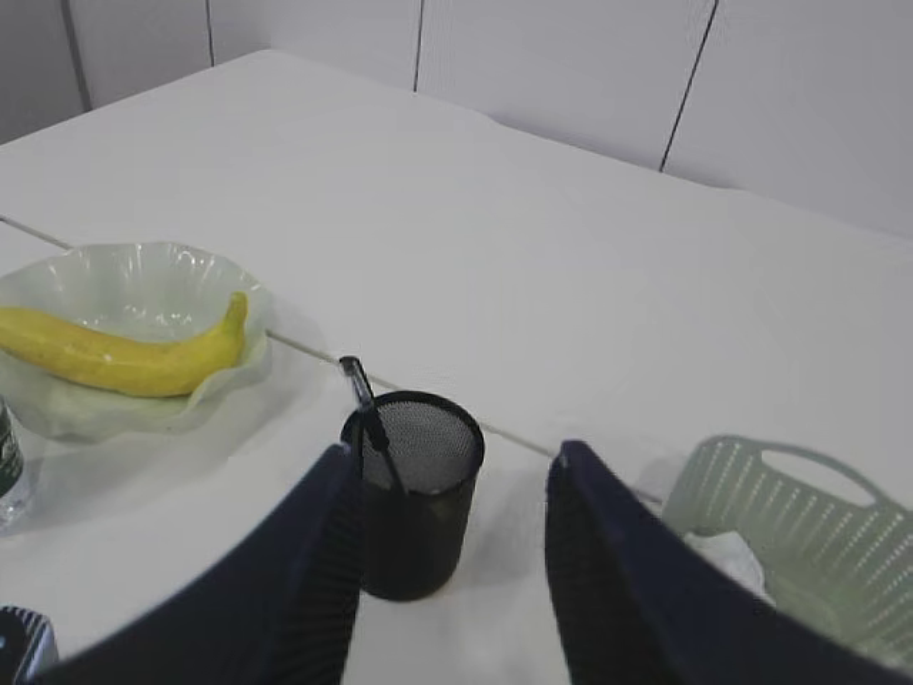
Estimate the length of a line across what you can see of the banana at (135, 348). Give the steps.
Real span ≈ 16.7 cm
Edges: (14, 356), (244, 342)
Apparent span = √((244 − 14)² + (356 − 342)²) = 230 px
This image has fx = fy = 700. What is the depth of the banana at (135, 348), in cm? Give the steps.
Depth = focal length × real span / apparent span = 700 × 16.7 / 230 = 50.8 cm
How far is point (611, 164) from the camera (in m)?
0.984
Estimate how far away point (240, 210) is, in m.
0.779
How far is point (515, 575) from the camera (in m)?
0.456
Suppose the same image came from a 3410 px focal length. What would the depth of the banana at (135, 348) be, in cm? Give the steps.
Depth = focal length × real span / apparent span = 3410 × 16.7 / 230 = 247.6 cm
